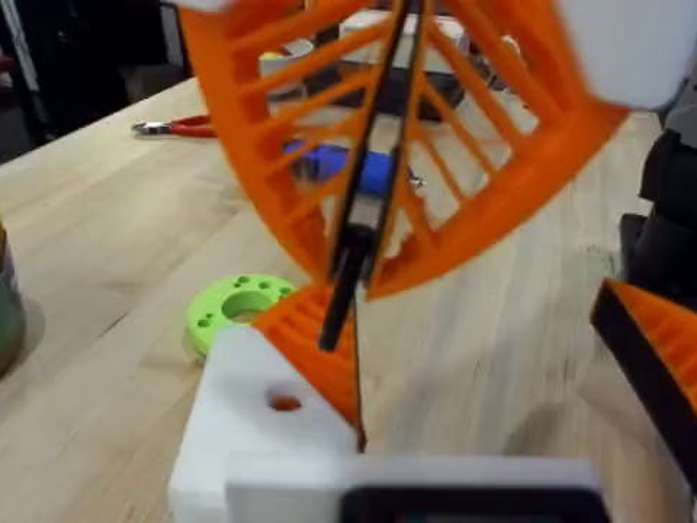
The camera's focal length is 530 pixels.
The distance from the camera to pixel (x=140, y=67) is 237.0 cm.
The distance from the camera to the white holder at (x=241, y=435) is 9.9 cm.
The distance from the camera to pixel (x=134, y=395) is 35.7 cm.
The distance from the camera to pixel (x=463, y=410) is 35.4 cm.
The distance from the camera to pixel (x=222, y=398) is 10.6 cm.
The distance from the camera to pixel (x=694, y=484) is 14.1 cm.
